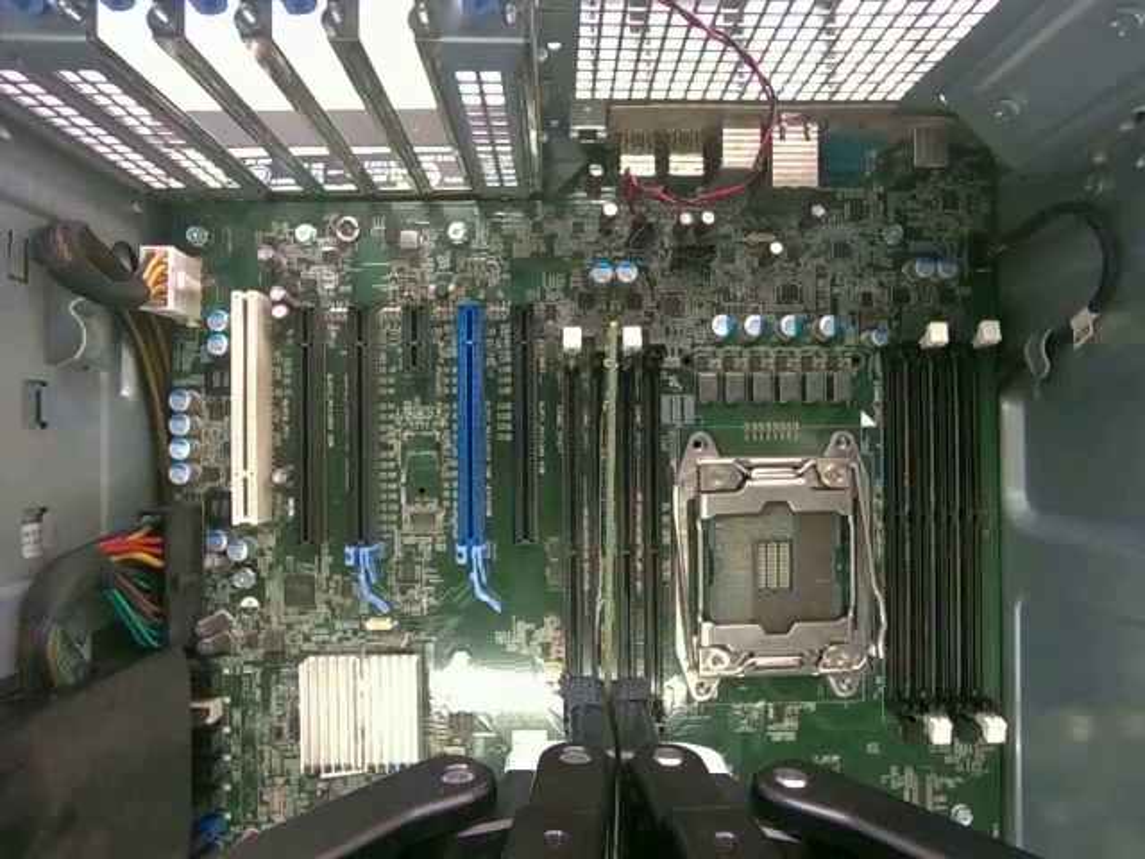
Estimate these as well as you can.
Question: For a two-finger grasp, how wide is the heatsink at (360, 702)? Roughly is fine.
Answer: 4 centimeters

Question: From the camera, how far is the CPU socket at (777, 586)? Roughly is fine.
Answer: It's 27 centimeters away.

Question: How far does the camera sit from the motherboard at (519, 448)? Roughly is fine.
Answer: Estimated at 27 centimeters.

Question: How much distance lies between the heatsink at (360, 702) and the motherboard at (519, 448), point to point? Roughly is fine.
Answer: Close to 11 centimeters.

